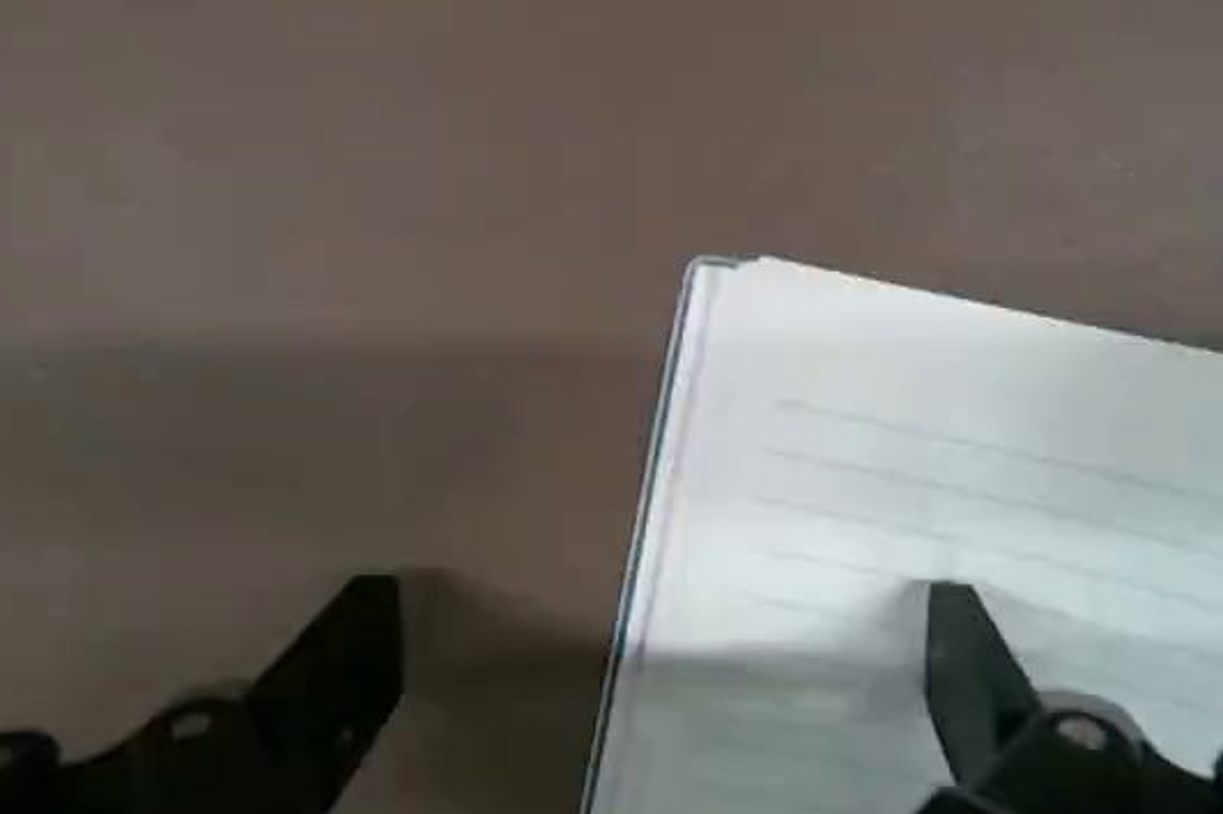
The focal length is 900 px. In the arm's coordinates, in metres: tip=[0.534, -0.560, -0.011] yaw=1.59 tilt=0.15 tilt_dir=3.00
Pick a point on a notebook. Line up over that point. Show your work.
Notebook: at (1010, 520)
Spot straight below the gripper: (667, 591)
Error right in the picture ≈ 0.055 m
Error up in the picture ≈ 0.016 m
Picture right, in the arm's axes = (cos(yaw), sin(yaw)) = (cos(1.59), sin(1.59)) = (-0.019, 1.000)
Picture up, in the arm's axes = (-sin(yaw), cos(yaw)) = (-1.000, -0.019)
Move = error right * picture right + error up * picture up = 0.055 * (-0.019, 1.000) + 0.016 * (-1.000, -0.019) = (-0.017, 0.055) m
Target = tip + move = (0.534, -0.560) + (-0.017, 0.055) = (0.517, -0.505) m
Length of the move = sqrt((-0.017)^2 + 0.055^2) = 0.058 m
Lined up to begin with (within 0.02 m)? 0.058 >= 0.02, so no
